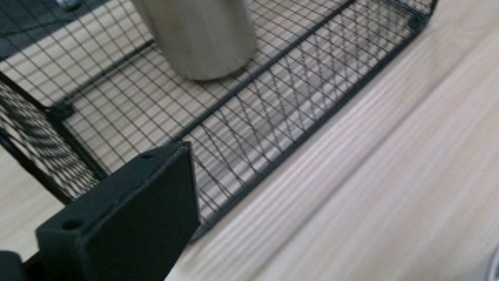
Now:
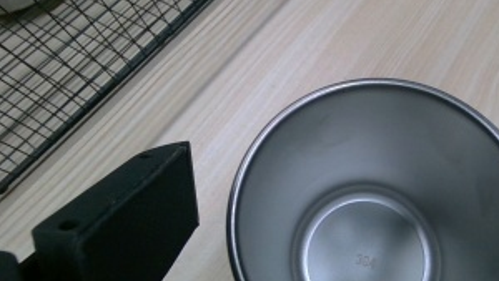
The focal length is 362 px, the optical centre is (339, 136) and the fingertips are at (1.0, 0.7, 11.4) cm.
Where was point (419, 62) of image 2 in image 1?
out of view
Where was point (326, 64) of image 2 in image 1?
[466, 155]
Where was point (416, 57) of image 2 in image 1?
out of view
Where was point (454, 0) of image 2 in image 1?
out of view
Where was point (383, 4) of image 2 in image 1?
out of view
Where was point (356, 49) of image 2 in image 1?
[492, 144]
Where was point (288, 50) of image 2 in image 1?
[434, 137]
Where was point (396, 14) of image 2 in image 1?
out of view
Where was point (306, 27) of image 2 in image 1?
[449, 118]
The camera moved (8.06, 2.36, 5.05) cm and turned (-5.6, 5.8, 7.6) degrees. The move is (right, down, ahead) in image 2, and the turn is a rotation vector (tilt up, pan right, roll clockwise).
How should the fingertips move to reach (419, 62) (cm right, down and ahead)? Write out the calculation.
Match in image 1: out of view, so can't triangulate
Estimated depth: about 24.7 cm
Right of the camera = (x - centre x) * depth / focal length = (419 - 339) * 24.7 / 362 = 5.5 cm
Down from the camera = (y - centre y) * depth / focal length = (62 - 136) * 24.7 / 362 = -5.0 cm
From the fingertips = (right, down, depth) - fingertips = (5.5, -5.0, 24.7) - (1.0, 0.7, 11.4) = (4.5, -5.7, 13.3) cm
Between the fingers? no
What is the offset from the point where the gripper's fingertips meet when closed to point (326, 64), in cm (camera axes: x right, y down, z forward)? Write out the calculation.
Match in image 1: (466, 155)
Lens distortion: small
With the camera's turn undone = (466, 155) rotated by (5.6, -5.8, -7.6) degrees = (425, 106)
Disparity in x = 425 - 326 = 99 px
Pixels from centre = 425 - 339 = 86 px
Depth = (focal length * move right - pixels from centre * move ahead) / disparity = (362 * 8.06 - 86 * 5.05) / 99 = (2917.72 - 434.3) / 99 = 2483.42 / 99 = 25.1 cm
Right of the camera = (x - centre x) * depth / focal length = (326 - 339) * 25.1 / 362 = -0.9 cm
Down from the camera = (y - centre y) * depth / focal length = (64 - 136) * 25.1 / 362 = -5.0 cm
From the fingertips = (right, down, depth) - fingertips = (-0.9, -5.0, 25.1) - (1.0, 0.7, 11.4) = (-1.9, -5.7, 13.7) cm
Between the fingers? no
